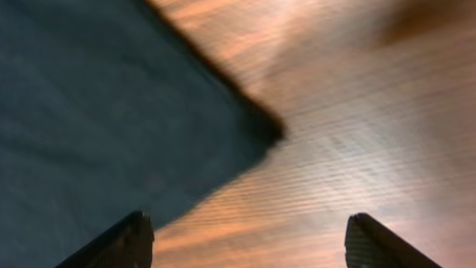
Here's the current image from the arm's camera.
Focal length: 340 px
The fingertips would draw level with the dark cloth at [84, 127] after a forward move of 10.3 cm.
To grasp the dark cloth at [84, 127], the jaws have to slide left.
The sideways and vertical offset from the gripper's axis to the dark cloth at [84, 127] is 9.6 cm to the left and 2.3 cm down.
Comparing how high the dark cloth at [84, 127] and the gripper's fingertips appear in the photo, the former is higher.
